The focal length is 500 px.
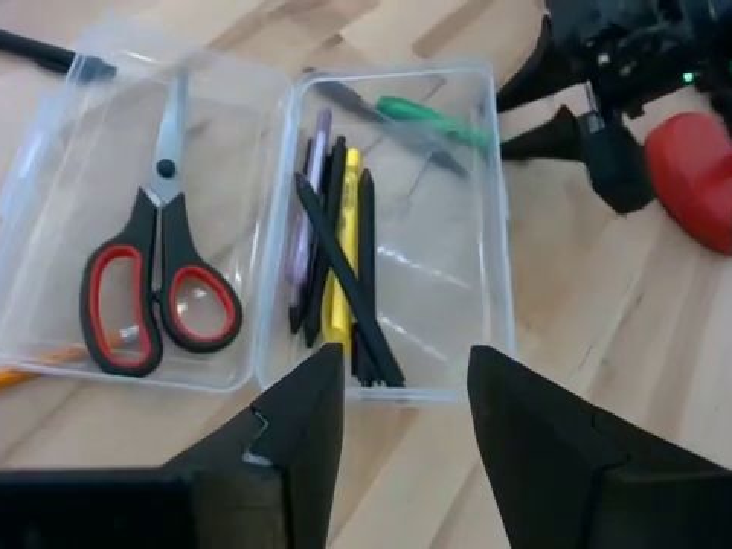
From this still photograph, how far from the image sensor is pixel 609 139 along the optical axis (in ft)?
1.03

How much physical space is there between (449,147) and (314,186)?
0.422 feet

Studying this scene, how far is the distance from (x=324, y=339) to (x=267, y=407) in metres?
0.20

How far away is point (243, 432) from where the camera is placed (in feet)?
0.22

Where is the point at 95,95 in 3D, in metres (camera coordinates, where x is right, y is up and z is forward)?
(-0.167, 0.110, 0.301)

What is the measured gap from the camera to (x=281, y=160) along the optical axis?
329 millimetres

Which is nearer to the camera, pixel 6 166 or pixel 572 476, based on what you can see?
pixel 572 476

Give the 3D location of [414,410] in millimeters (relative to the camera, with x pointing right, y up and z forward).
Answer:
(28, -81, 290)

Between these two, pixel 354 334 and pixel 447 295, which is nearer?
pixel 354 334

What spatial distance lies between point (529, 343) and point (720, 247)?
247 millimetres

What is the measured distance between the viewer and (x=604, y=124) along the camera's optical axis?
32.5 centimetres

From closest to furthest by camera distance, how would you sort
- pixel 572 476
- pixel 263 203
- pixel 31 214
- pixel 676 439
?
pixel 572 476
pixel 31 214
pixel 263 203
pixel 676 439

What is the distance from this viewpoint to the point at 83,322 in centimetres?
23.4

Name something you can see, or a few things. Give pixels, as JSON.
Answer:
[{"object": "clear supply box", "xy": [270, 229]}]

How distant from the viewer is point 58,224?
0.26 m

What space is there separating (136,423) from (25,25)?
0.26 metres

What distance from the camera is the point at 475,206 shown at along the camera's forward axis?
0.37 m

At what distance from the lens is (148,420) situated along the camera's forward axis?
24.0cm
